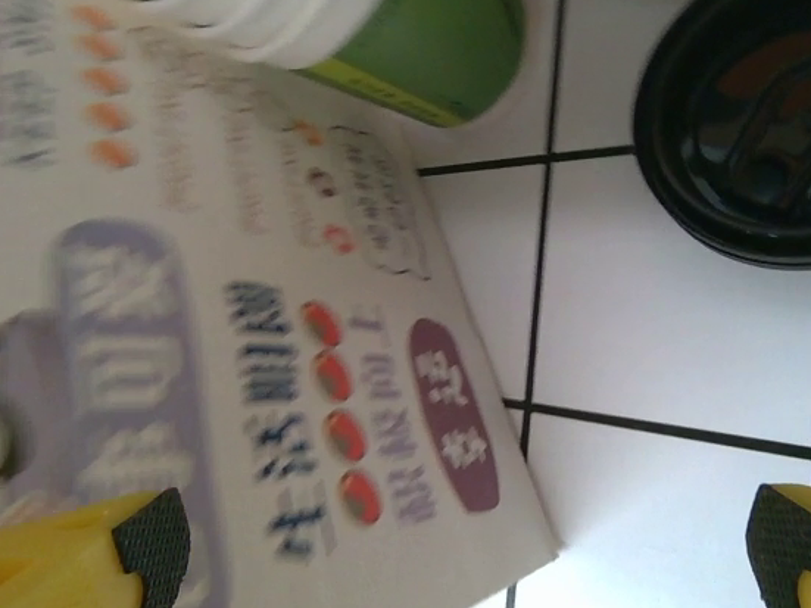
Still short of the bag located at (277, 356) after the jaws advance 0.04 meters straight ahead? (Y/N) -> Y.
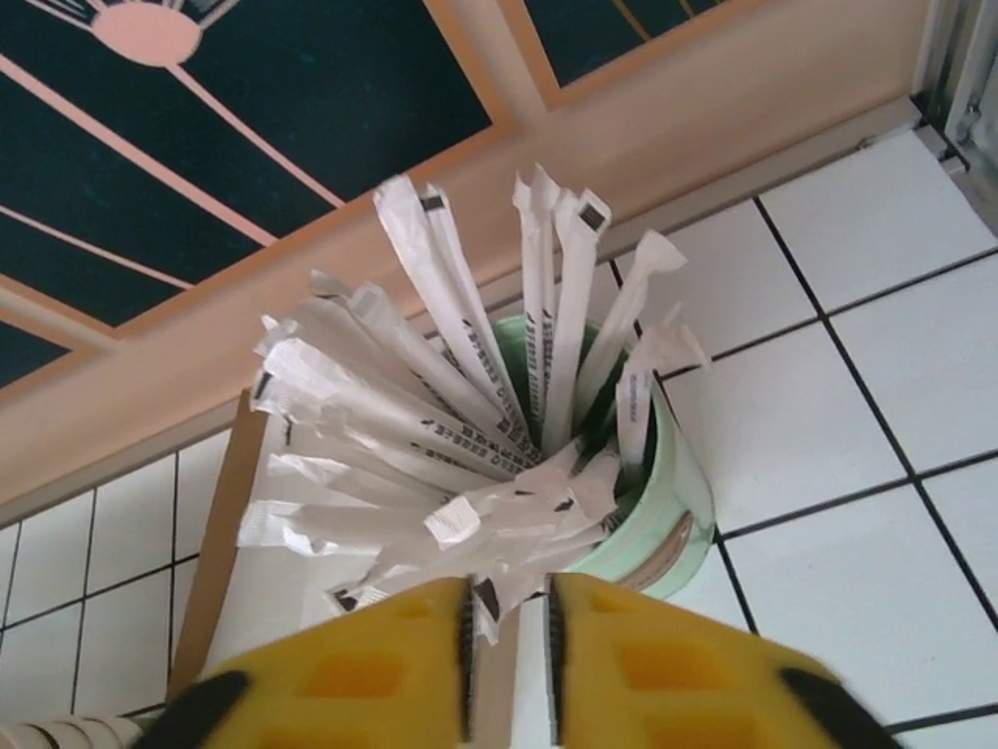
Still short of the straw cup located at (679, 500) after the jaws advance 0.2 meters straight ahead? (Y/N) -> N.
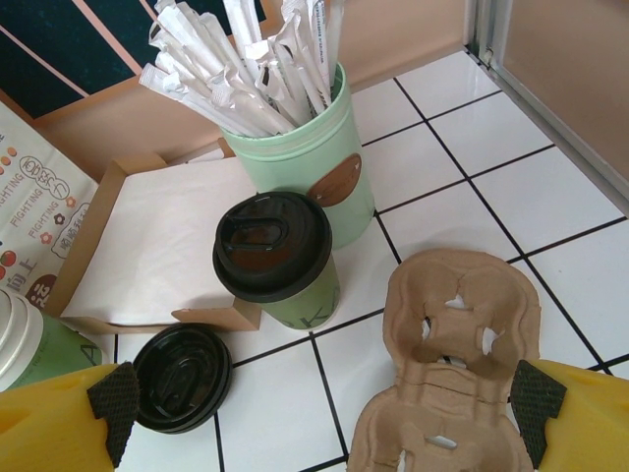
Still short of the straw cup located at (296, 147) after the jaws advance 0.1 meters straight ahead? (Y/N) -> Y.
